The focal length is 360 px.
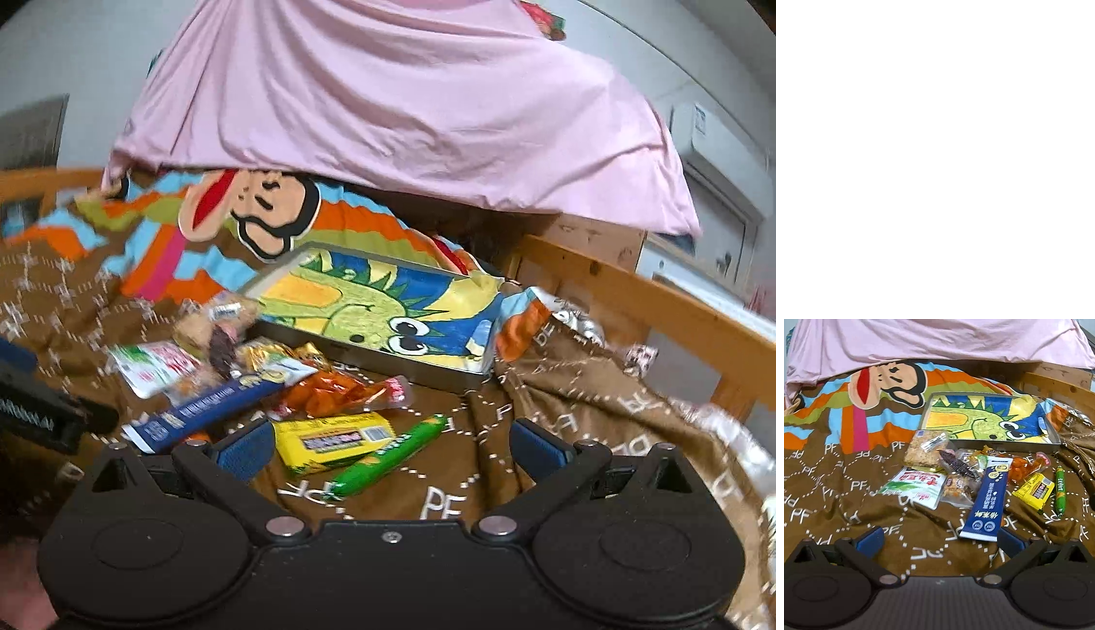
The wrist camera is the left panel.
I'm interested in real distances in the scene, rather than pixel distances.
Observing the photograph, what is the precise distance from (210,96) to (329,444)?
40.73 inches

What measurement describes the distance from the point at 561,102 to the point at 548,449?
2.715 ft

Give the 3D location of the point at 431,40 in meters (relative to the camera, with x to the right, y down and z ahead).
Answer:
(0.094, -0.701, 0.650)

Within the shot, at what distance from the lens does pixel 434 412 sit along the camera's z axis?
349mm

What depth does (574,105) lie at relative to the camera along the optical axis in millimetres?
617

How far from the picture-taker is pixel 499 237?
0.891 metres

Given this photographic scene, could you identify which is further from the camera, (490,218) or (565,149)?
(490,218)

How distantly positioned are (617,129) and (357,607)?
92.5cm

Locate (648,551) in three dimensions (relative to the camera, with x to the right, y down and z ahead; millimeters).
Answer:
(42, 36, 40)

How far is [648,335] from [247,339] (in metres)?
0.505

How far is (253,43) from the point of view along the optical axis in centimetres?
75.2

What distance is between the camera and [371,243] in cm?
66.3

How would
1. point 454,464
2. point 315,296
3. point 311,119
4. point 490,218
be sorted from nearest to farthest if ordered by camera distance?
point 454,464 → point 315,296 → point 311,119 → point 490,218

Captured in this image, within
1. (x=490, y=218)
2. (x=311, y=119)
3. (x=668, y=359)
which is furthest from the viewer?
(x=490, y=218)

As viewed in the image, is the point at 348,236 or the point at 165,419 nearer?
the point at 165,419

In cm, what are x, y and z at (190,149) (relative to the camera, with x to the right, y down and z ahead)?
(-53.6, -48.9, 75.9)

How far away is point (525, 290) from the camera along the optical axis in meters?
0.551

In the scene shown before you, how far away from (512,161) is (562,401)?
592mm

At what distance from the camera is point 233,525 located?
0.169 ft

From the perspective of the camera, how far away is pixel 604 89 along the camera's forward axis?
0.595 m

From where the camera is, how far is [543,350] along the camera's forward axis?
1.389 ft

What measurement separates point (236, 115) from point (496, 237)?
77.4 cm

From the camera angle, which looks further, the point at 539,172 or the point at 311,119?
the point at 311,119
